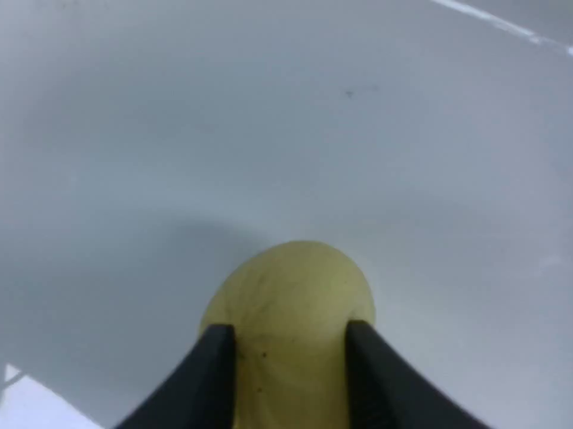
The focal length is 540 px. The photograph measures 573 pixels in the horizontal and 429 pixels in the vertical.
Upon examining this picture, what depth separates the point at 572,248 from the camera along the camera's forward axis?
158 millimetres

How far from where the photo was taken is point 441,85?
168 mm

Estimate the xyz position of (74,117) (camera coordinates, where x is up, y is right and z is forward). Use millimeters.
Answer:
(36, -77, 196)

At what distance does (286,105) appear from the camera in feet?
0.584

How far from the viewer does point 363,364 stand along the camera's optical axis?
0.096 metres

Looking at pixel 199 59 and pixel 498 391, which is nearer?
pixel 498 391

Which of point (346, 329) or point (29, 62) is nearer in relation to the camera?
point (346, 329)

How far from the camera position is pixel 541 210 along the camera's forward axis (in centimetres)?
16.2

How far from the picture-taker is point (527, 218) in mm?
163

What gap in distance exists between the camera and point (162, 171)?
0.186m

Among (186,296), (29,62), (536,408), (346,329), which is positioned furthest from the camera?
(29,62)

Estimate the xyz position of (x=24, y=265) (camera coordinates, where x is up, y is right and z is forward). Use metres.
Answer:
(-0.019, -0.096, 0.196)

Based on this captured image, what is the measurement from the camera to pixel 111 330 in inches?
7.35

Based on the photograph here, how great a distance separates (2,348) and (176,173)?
0.303 ft

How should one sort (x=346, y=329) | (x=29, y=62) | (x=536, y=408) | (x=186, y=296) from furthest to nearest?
1. (x=29, y=62)
2. (x=186, y=296)
3. (x=536, y=408)
4. (x=346, y=329)

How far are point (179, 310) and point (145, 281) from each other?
1.6cm

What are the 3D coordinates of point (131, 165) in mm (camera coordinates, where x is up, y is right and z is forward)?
(17, -55, 189)

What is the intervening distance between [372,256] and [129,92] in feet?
0.336

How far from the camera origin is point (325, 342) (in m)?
0.109

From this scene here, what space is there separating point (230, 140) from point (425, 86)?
0.064 meters

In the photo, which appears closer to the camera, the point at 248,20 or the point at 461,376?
the point at 461,376

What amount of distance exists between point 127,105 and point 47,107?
0.033 metres

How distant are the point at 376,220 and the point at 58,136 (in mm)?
119
